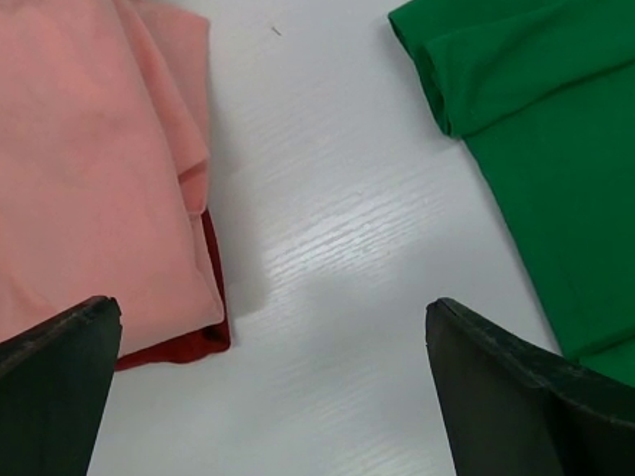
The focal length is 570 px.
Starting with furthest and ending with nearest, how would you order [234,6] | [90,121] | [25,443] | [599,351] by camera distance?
1. [234,6]
2. [599,351]
3. [90,121]
4. [25,443]

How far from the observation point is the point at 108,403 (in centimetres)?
29.4

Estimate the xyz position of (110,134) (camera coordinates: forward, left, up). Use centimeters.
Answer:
(23.2, 8.7, 4.3)

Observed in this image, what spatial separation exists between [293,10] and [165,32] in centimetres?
6.5

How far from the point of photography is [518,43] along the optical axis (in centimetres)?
25.8

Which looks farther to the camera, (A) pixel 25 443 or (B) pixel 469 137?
(B) pixel 469 137

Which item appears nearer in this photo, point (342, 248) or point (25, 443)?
point (25, 443)

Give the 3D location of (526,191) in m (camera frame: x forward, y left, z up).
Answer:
(0.264, -0.096, 0.022)

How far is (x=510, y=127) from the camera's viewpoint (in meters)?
0.27

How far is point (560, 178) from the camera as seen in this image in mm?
262

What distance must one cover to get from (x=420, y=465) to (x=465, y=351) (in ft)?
0.57

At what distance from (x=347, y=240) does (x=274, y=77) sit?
91mm

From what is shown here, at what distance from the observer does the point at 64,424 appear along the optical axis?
0.370 feet

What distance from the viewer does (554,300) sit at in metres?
0.26

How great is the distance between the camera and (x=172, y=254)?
0.23 meters

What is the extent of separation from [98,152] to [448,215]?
0.526ft

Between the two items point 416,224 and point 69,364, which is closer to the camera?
point 69,364

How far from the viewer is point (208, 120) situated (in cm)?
27.6

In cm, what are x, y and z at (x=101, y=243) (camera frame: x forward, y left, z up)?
(23.7, 9.2, -0.2)

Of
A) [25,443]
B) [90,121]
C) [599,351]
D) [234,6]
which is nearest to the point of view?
[25,443]

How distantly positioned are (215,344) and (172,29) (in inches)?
6.21

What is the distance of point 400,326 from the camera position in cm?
27.2

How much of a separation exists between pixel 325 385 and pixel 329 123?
13.0cm
